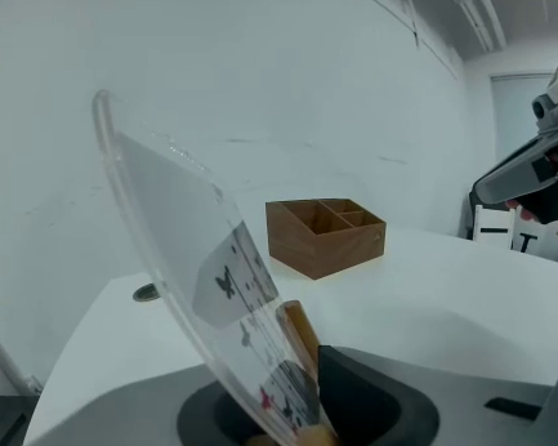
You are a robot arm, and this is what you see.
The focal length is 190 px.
(1) Has the surface at x=147, y=112 got more than 40 centimeters of space between it and the camera? (Y/N)
Solution: Y
(2) Has the surface at x=232, y=80 got more than 100 centimeters of space between it and the camera? (Y/N)
Solution: N
(3) Has the surface at x=367, y=223 got more than 90 centimeters of space between it and the camera? (Y/N)
Solution: N
(4) Has the surface at x=342, y=195 got more than 50 centimeters of space between it and the camera? (Y/N)
Solution: Y
(5) Has the surface at x=187, y=343 got more than 9.2 centimeters of space between it and the camera? (Y/N)
Solution: Y
(6) Has the surface at x=389, y=96 got more than 40 centimeters of space between it and the camera? (Y/N)
Solution: Y
